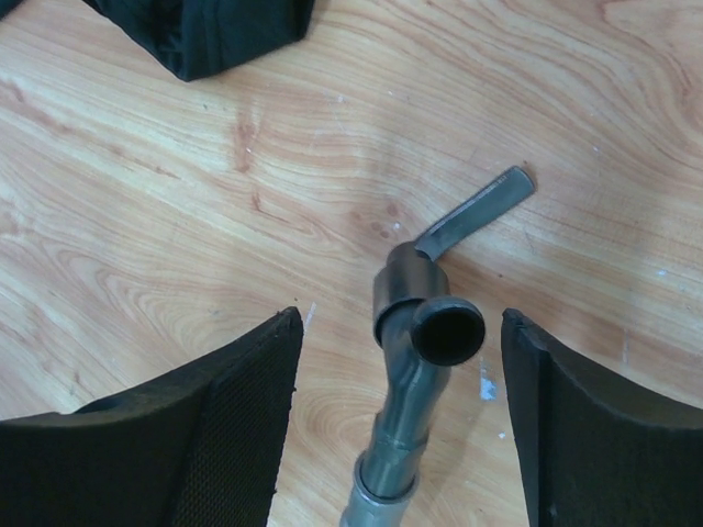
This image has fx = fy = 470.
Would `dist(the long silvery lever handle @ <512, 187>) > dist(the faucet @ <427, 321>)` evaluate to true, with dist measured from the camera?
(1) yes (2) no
1
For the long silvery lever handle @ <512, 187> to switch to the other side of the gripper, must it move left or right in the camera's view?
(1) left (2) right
1
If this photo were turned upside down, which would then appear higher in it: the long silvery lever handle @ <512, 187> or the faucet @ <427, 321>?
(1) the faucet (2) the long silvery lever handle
1
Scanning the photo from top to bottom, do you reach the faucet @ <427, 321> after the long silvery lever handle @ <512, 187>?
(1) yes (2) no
1
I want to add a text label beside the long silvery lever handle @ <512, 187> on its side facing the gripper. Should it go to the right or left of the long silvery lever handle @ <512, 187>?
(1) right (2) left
2
